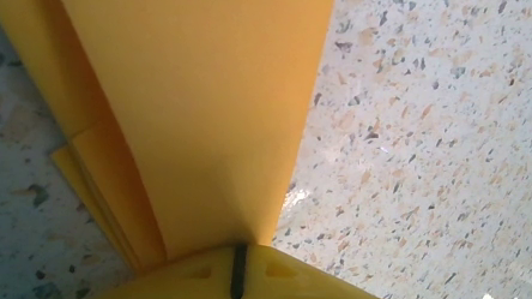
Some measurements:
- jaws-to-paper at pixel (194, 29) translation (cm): 1 left / 5 up / 1 back
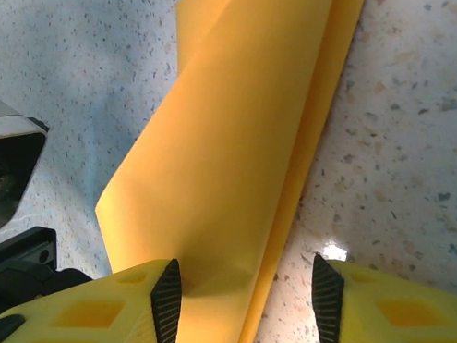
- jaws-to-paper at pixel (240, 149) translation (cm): 0 left / 3 up / 2 forward
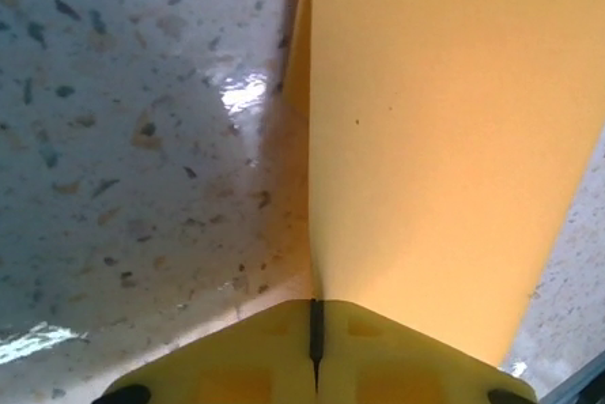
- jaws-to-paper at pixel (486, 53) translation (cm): 3 right / 4 up / 3 forward
